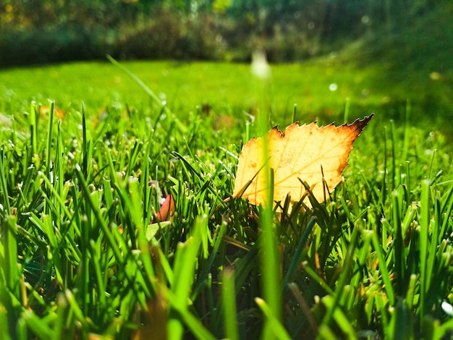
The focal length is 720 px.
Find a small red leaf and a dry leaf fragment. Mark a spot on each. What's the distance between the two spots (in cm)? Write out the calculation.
Small red leaf: pixel (166, 210), depth ~ 26.2 cm
Dry leaf fragment: pixel (297, 161), depth ~ 24.8 cm
Gap in the image plane ~ 4.9 cm
Depth gap = 26.2 - 24.8 = 1.4 cm
Distance = sqrt(gap in the image plane**2 + depth gap**2) = sqrt(4.9**2 + 1.4**2) = 5.1 cm
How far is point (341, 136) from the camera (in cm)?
24.1
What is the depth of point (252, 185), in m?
0.25
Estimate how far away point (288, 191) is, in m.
0.25
